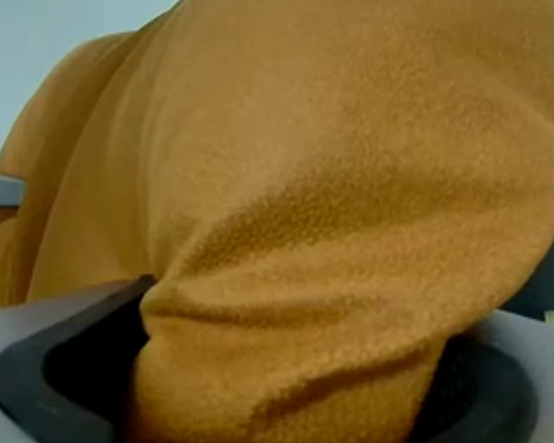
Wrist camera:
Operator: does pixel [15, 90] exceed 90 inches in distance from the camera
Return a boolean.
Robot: False
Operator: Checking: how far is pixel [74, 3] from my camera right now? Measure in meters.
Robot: 0.940 meters.
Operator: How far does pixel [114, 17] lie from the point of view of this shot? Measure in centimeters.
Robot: 87.1 centimeters.
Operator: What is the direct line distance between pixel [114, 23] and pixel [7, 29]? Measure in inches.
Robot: 25.0 inches.
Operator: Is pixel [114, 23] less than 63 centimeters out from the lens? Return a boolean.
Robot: False
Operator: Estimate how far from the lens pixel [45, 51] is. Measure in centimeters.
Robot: 106.6 centimeters.
